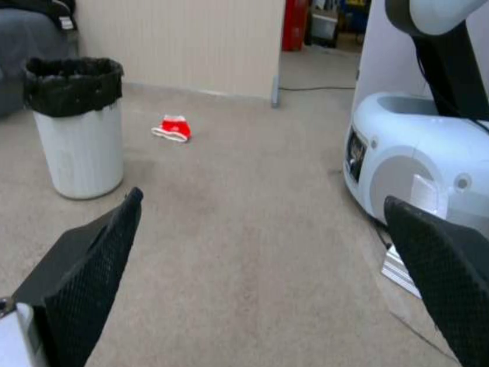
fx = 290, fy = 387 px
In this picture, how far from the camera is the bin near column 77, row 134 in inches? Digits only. 28.0
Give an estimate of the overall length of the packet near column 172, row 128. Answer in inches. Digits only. 5.1
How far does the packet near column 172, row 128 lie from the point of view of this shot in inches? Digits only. 44.8
